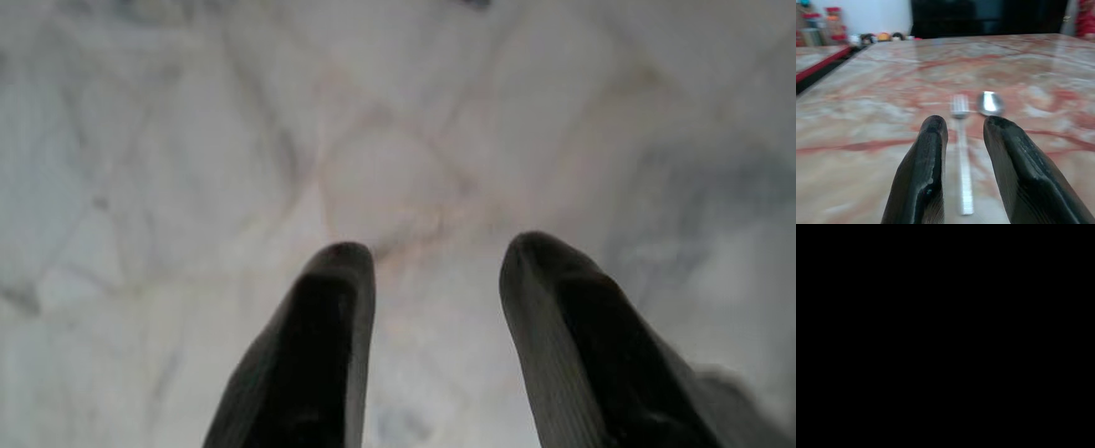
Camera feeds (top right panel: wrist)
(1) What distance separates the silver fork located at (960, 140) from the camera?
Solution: around 23.0 cm
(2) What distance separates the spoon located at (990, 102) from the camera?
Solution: around 28.2 cm
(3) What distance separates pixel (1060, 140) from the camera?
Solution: around 22.9 cm
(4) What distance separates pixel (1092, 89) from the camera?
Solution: around 34.1 cm
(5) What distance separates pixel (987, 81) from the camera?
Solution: around 39.1 cm
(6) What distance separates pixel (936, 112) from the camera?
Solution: around 29.6 cm
